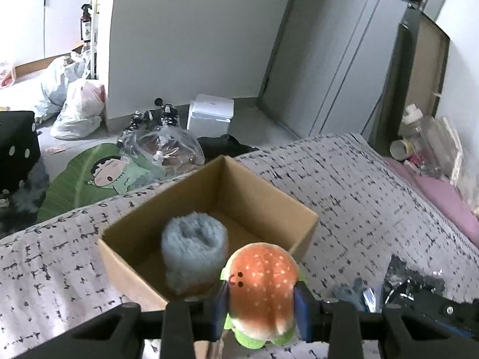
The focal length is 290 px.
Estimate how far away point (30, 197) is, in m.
0.808
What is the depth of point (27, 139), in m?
0.803
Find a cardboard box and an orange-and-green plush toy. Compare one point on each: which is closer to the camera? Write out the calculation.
Cardboard box: pixel (253, 211), depth: about 38.1 cm
Orange-and-green plush toy: pixel (262, 274), depth: about 13.5 cm
Compare the depths: 13.5 < 38.1
Closer to the camera: orange-and-green plush toy
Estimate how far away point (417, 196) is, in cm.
58.0
